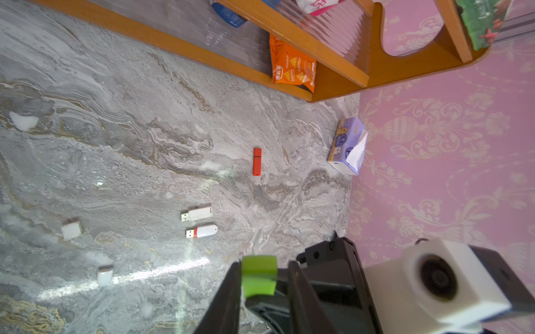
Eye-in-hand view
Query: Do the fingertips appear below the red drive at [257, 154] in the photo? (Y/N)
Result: Y
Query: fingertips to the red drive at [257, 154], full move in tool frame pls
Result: left: 0.7 in, then down: 2.9 in, then forward: 11.8 in
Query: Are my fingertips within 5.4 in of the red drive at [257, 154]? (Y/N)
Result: N
